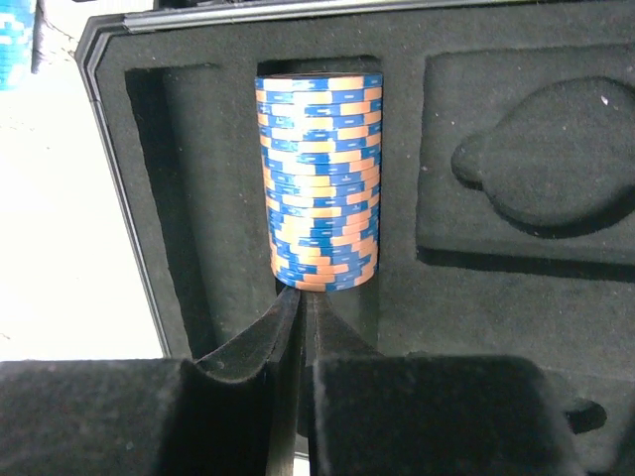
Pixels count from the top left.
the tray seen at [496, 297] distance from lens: 134 mm.
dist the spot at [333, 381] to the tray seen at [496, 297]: 118 mm.
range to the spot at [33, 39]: 196 mm.
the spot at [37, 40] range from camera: 196 mm.
